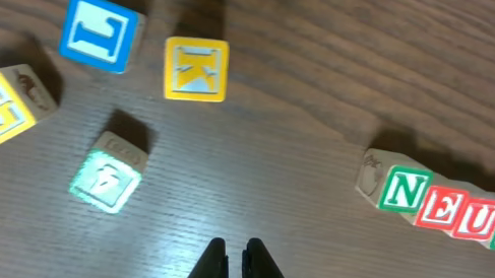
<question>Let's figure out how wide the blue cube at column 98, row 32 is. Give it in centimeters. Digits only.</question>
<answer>3.2</answer>
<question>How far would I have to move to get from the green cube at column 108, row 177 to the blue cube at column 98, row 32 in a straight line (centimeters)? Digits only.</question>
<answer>7.3</answer>
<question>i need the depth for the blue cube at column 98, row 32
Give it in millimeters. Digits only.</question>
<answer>152</answer>
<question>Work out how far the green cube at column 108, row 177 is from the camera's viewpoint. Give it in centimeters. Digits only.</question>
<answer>17.4</answer>
